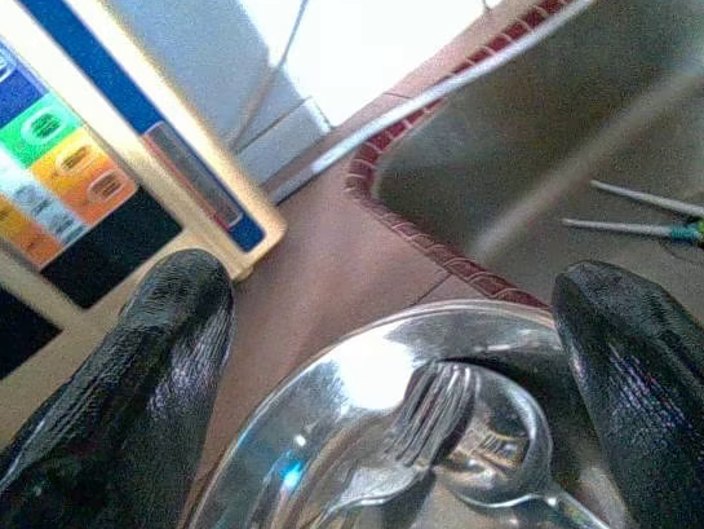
Input: Which sits further from the lens, the fork at column 403, row 444 or the surface at column 207, row 388?
Output: The fork at column 403, row 444.
Input: Seen from the camera, which is farther off, the surface at column 176, row 146 or the surface at column 274, row 453?
Output: The surface at column 176, row 146.
Input: Range to the surface at column 44, row 193? Measure in centimetres.
Output: 25.9 cm.
Input: Does the surface at column 67, row 106 lie beyond 10 cm of the camera?
Output: Yep.
Input: Out of the surface at column 248, row 296 and the surface at column 61, row 176, which one is the farther away?
Output: The surface at column 248, row 296.
Input: Taking depth into account, what's the distance between the fork at column 403, row 444 and the surface at column 248, row 296? Measure in centimetres.
Output: 18.4 cm.
